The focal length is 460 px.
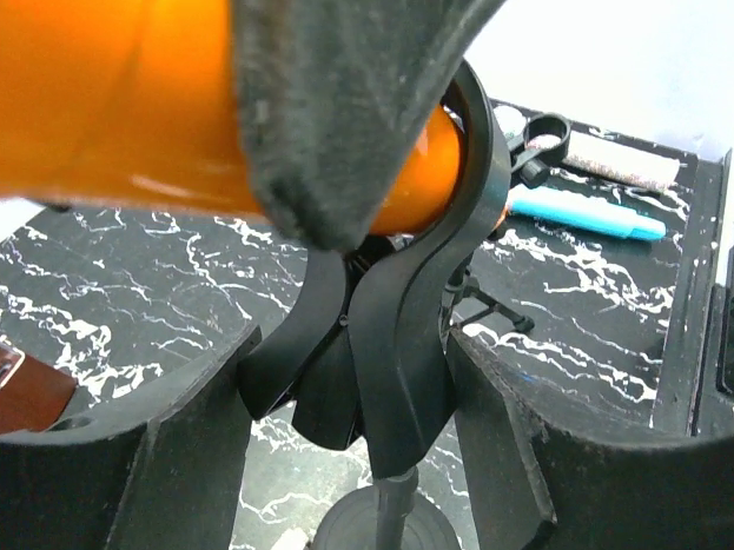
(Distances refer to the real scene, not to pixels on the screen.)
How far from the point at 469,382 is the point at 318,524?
277 millimetres

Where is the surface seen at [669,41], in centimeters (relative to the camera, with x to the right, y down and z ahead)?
(37.0, -28.5, 56.7)

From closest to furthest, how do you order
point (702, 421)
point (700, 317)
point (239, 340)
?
point (239, 340)
point (702, 421)
point (700, 317)

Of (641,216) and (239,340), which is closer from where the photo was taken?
(239,340)

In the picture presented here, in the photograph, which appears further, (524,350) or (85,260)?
(85,260)

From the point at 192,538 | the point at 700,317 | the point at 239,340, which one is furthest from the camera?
the point at 700,317

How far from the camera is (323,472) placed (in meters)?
0.379

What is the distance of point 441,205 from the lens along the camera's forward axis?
96 mm

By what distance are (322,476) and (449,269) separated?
1.065 feet

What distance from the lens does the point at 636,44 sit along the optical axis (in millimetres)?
584

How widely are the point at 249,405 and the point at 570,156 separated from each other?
0.577m

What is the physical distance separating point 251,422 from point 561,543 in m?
0.088

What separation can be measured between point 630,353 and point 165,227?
1.708ft

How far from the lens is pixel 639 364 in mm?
437

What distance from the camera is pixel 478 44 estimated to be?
26.44 inches

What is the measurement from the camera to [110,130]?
0.208ft

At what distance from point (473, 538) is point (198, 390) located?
1.101 ft

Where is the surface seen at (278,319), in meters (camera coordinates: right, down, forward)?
(-0.090, 0.046, 0.467)

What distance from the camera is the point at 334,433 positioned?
116 millimetres

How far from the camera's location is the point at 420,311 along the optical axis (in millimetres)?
108

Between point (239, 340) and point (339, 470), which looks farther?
point (339, 470)

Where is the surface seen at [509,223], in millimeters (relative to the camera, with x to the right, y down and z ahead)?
(167, -61, 544)

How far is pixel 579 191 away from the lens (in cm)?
57.6
